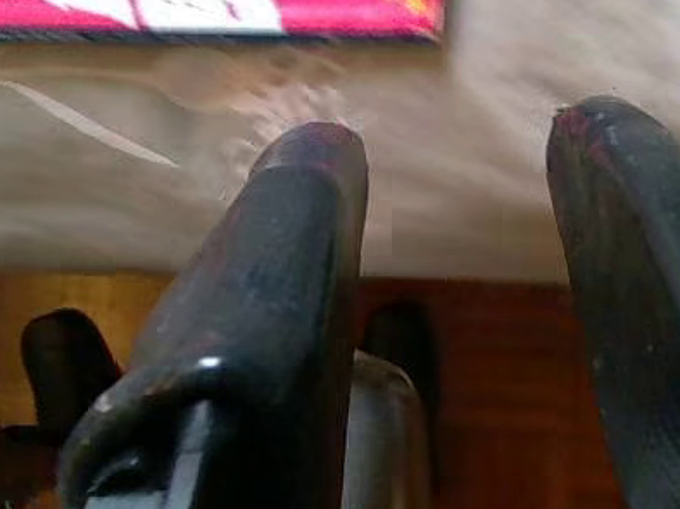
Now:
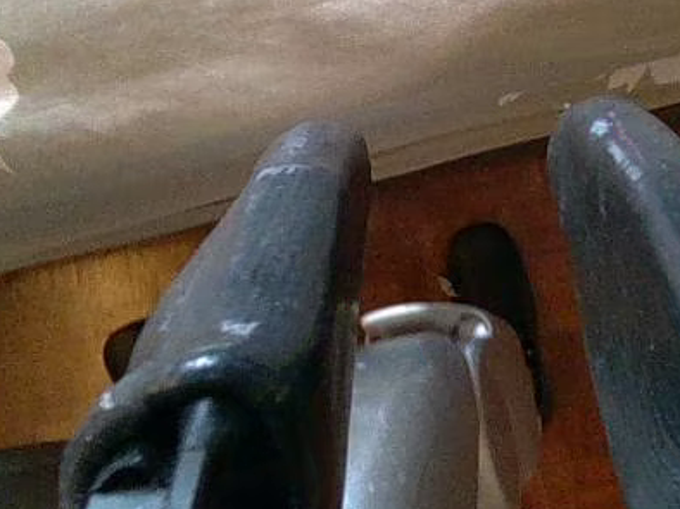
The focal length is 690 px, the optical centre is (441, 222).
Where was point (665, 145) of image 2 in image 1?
on the gripper
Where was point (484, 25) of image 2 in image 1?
hidden
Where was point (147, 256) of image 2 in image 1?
hidden
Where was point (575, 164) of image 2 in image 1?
on the gripper
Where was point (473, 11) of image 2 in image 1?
hidden
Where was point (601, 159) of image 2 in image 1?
on the gripper
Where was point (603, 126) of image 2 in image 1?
on the gripper
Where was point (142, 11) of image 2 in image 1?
[21, 151]
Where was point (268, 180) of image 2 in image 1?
on the gripper
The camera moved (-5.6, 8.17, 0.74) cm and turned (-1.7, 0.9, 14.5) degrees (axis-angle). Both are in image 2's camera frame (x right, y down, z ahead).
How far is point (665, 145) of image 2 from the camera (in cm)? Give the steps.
In image 1: it moves with the camera, so can't triangulate
Depth by eye ≈ 7.7 cm
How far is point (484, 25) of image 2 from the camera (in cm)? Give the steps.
In image 1: hidden, so can't triangulate
Depth by eye ≈ 26.0 cm
